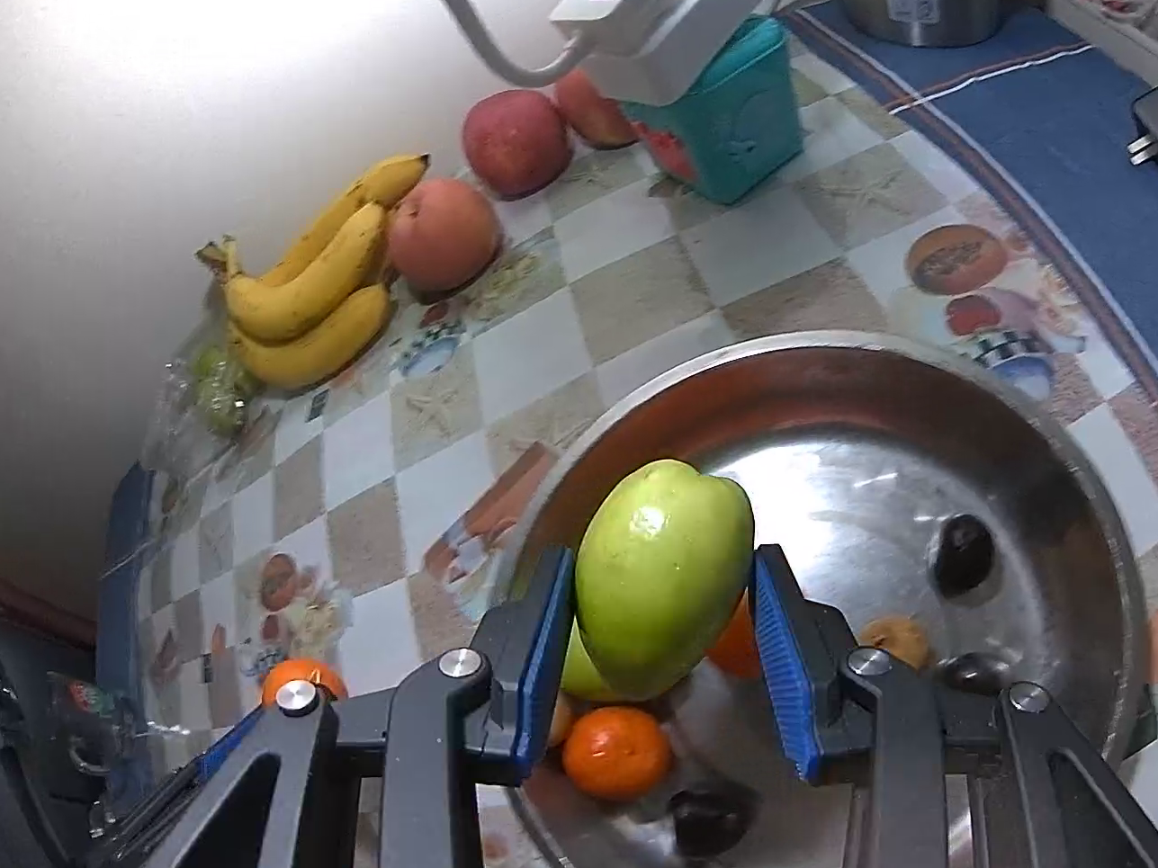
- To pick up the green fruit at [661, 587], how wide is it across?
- approx. 36 millimeters
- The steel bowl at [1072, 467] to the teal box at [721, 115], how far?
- approx. 213 millimeters
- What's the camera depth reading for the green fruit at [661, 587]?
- approx. 102 millimeters
